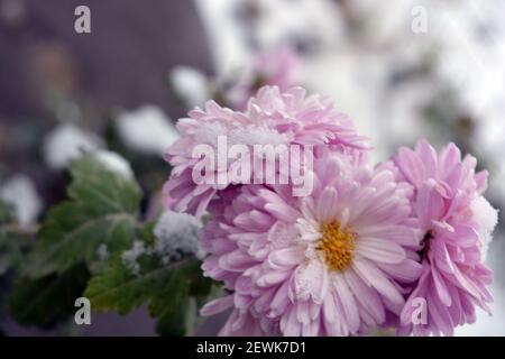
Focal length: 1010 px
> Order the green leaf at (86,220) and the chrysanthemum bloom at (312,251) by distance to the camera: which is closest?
the chrysanthemum bloom
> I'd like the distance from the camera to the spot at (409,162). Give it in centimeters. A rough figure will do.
around 28 centimeters
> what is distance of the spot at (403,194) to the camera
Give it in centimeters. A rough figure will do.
around 27 centimeters
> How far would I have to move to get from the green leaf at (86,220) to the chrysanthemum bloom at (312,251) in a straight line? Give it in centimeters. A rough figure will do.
around 10 centimeters
